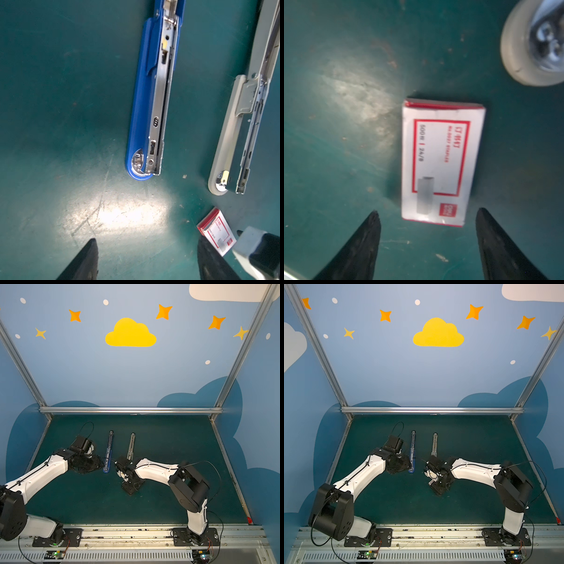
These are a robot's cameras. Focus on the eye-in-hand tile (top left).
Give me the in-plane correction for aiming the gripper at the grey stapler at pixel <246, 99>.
127 millimetres to the right, 51 millimetres up
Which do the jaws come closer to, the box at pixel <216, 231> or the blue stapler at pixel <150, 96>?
the blue stapler
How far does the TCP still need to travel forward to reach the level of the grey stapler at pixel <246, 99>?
138 millimetres
